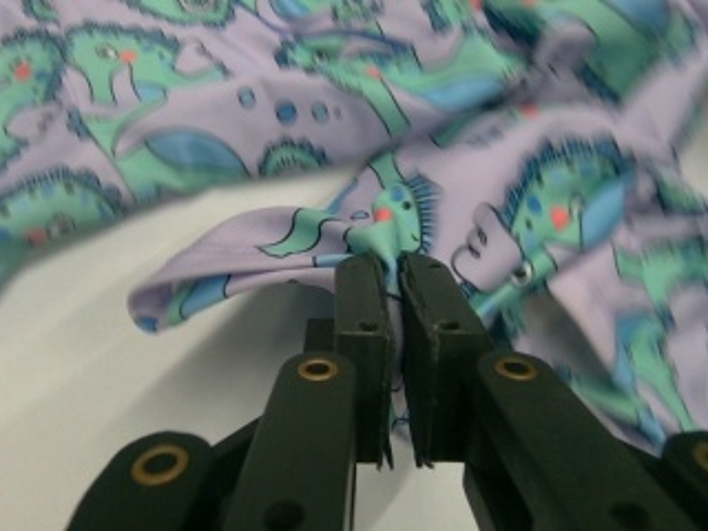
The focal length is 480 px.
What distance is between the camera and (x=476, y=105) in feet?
0.67

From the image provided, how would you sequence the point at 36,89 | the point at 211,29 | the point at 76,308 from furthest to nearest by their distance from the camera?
the point at 211,29 → the point at 36,89 → the point at 76,308

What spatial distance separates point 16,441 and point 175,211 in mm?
93

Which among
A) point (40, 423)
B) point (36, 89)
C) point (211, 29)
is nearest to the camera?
point (40, 423)

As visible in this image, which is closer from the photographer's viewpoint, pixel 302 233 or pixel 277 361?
pixel 302 233

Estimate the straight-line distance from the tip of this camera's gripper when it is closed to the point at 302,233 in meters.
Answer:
0.02

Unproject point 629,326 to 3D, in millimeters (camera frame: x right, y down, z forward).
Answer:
(79, 17, 139)

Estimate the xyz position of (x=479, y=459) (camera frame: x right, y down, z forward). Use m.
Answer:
(0.019, 0.029, 0.072)

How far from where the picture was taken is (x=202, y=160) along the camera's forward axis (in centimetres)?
18.9

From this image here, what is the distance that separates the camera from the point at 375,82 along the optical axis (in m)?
0.20

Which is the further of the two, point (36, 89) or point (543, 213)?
point (36, 89)

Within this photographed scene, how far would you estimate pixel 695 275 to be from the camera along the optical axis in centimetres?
15.5

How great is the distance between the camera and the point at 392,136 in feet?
0.66

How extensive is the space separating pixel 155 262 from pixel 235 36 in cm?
13.4

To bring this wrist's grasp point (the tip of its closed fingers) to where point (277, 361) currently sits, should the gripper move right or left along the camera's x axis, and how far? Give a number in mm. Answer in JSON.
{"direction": "left", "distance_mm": 31}

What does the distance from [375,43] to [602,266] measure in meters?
0.15

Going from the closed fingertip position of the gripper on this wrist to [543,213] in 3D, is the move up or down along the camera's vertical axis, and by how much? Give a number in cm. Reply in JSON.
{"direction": "up", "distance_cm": 2.3}

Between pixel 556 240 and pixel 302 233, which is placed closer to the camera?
pixel 302 233

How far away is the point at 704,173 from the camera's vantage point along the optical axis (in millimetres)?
259

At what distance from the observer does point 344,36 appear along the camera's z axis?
235 millimetres

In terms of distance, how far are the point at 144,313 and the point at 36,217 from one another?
0.244 ft

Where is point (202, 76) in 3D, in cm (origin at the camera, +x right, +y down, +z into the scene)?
(-7.1, -8.8, 22.0)

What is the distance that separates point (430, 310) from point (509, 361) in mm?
15

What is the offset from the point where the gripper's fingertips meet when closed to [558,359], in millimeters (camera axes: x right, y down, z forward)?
(55, 20, 30)

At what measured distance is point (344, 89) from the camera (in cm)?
19.8

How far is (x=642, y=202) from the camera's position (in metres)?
0.16

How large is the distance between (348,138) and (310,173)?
0.072 ft
